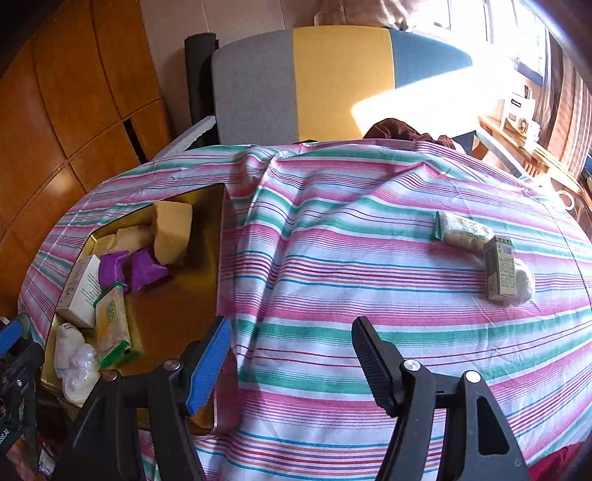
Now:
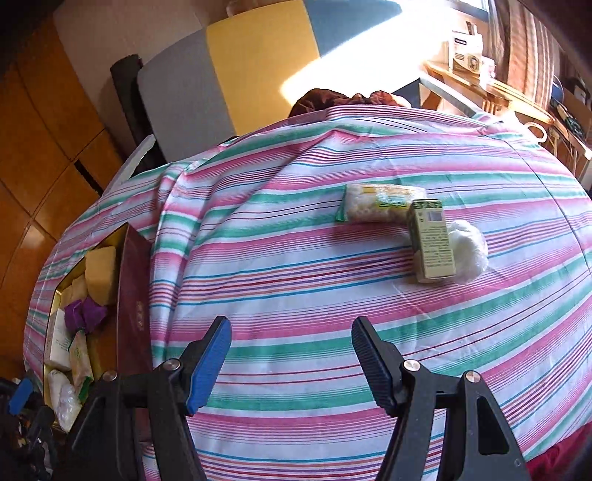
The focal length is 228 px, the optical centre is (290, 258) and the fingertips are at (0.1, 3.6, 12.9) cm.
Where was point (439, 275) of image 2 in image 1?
[507, 293]
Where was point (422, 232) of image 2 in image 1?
[499, 260]
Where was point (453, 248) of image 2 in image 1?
[515, 276]
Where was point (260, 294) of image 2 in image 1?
[373, 285]
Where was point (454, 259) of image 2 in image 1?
[516, 284]
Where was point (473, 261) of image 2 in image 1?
[526, 289]
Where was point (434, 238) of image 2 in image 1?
[506, 266]
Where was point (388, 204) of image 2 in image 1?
[472, 235]
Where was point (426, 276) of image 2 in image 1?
[500, 292]
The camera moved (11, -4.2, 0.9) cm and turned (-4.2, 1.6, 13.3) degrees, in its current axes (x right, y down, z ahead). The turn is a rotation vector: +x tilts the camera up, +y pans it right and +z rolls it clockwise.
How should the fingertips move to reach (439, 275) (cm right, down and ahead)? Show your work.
In image 1: (507, 293)
Lens distortion: too large to triangulate
Estimated depth ≈ 15.8 cm
Right of the camera ≈ 12.2 cm
Down from the camera ≈ 1.4 cm
From the fingertips = (right, down, depth) − fingertips = (12.2, 1.4, 15.8) − (0.1, 3.6, 12.9) = (12.1, -2.2, 2.9) cm
Between the fingers? no
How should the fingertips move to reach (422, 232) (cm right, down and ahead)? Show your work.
In image 1: (499, 260)
Lens distortion: too large to triangulate
Estimated depth ≈ 17.0 cm
Right of the camera ≈ 11.2 cm
Down from the camera ≈ -2.2 cm
From the fingertips = (right, down, depth) − fingertips = (11.2, -2.2, 17.0) − (0.1, 3.6, 12.9) = (11.1, -5.8, 4.1) cm
Between the fingers? no
